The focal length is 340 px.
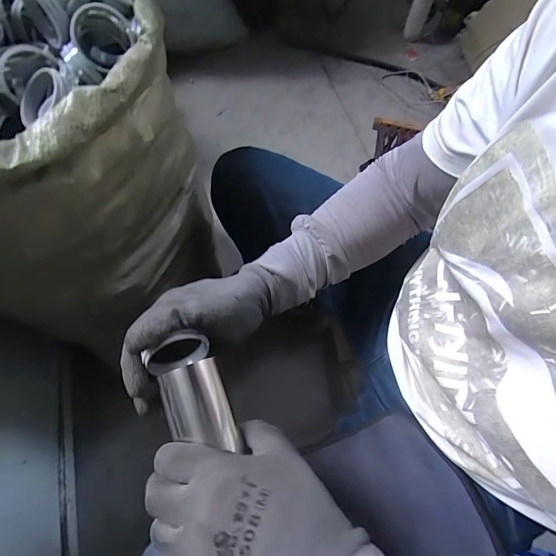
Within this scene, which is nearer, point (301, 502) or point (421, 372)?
point (301, 502)

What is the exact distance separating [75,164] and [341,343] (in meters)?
0.38

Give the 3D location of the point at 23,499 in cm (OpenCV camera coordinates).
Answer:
(-40.9, 35.7, 54.2)

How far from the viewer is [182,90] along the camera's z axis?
1086 millimetres

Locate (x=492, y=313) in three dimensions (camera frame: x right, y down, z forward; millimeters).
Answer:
(167, 27, 262)

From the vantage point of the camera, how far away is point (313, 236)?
0.37 metres

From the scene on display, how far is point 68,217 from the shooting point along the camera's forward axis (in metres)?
0.35

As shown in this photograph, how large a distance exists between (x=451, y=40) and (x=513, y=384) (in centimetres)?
159.9

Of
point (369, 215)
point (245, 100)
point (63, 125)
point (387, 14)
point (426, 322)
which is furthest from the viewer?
point (387, 14)

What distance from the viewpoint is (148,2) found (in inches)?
14.07

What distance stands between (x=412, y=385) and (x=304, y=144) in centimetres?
116.3

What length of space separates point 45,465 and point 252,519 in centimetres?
58.1

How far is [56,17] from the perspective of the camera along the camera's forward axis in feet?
1.14

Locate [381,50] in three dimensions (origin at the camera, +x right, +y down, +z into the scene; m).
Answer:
(0.437, -0.957, 1.419)

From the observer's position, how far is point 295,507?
0.713ft

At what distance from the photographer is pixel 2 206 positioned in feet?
0.97

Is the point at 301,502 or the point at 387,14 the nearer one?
the point at 301,502

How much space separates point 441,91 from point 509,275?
1.23 m

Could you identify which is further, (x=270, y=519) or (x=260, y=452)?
(x=260, y=452)

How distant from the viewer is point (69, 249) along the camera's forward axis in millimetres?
371

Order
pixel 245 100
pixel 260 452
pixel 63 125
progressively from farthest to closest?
pixel 245 100
pixel 63 125
pixel 260 452

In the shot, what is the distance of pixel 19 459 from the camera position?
54.7 centimetres

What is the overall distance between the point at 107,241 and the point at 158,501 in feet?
0.96
